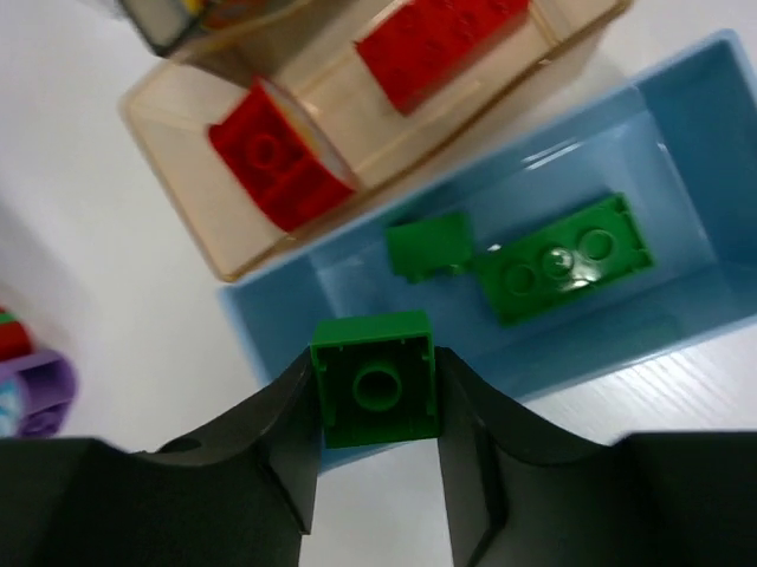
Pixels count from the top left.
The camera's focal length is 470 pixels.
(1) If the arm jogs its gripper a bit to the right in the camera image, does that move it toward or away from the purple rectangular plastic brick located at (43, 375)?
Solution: Away from
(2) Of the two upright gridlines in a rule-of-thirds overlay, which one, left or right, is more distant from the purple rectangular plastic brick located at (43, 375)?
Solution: Right
